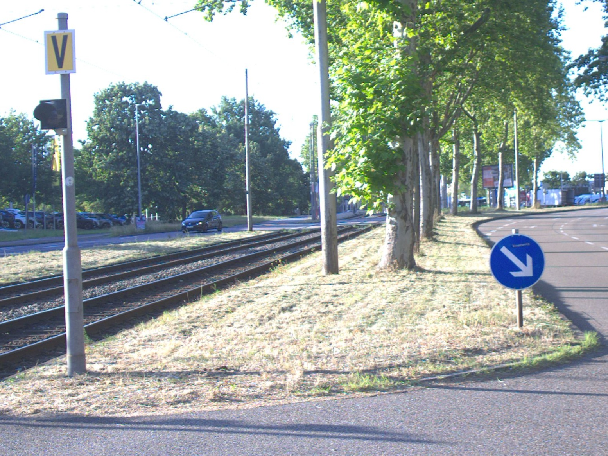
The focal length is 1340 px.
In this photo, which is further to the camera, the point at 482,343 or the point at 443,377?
the point at 482,343

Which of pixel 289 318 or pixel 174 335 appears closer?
pixel 174 335

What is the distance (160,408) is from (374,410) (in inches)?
64.7

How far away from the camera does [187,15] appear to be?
27.4 metres

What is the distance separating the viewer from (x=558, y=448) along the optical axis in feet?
27.2

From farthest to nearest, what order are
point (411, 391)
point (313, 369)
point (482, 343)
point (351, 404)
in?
point (482, 343)
point (313, 369)
point (411, 391)
point (351, 404)

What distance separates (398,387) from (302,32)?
39417 millimetres

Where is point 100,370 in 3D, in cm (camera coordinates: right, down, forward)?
(-189, 132, 1247)

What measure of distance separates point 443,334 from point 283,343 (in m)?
1.74

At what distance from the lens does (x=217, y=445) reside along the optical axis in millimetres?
8493

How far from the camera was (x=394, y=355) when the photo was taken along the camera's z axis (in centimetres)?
1232

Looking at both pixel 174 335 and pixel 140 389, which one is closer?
pixel 140 389

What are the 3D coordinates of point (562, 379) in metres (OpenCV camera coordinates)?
(2.21, 1.29, 11.47)

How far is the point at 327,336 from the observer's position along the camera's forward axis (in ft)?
49.3

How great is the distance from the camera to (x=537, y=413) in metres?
9.60

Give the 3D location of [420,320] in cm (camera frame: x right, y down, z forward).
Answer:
(147, 115, 1686)

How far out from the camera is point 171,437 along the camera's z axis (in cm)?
895

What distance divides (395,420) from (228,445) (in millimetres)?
1453

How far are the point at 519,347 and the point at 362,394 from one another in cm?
307

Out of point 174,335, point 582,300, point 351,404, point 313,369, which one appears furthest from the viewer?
point 582,300

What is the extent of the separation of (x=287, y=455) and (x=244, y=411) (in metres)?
1.84

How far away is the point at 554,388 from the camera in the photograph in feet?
35.9

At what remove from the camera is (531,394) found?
10648 mm
